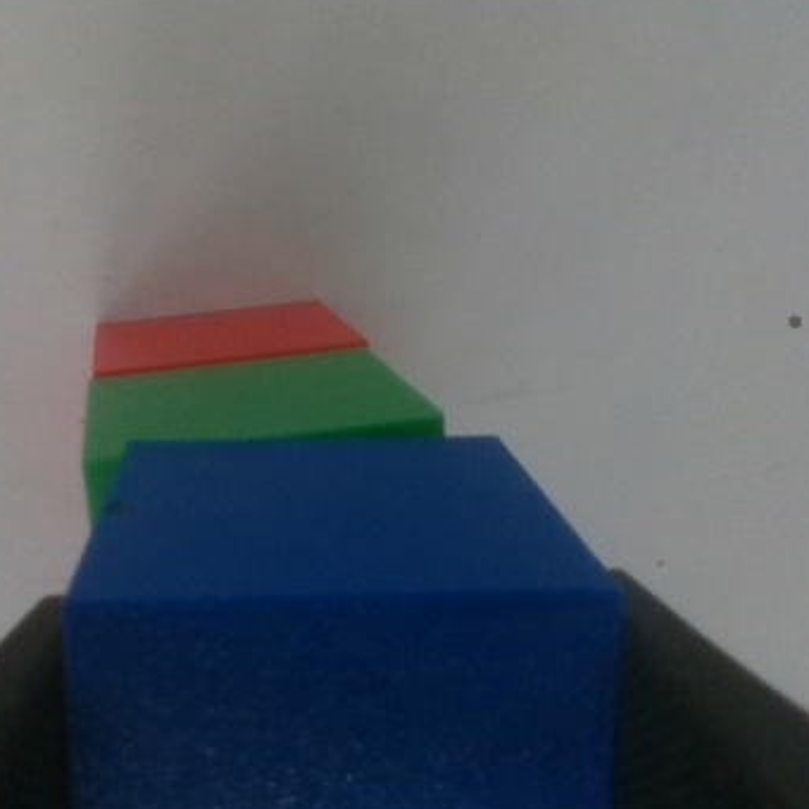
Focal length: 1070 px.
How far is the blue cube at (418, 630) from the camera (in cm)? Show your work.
Actual size ≈ 5.2 cm
Opposite edges: (65, 630), (619, 630)
Size in pixels = 619 - 65 = 554 px
Depth = focal length * actual size / size in pixels = 1070 * 5.2 / 554 = 10.0 cm
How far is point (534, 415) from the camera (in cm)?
25.9
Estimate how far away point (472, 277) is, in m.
0.25
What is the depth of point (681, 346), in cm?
26.2
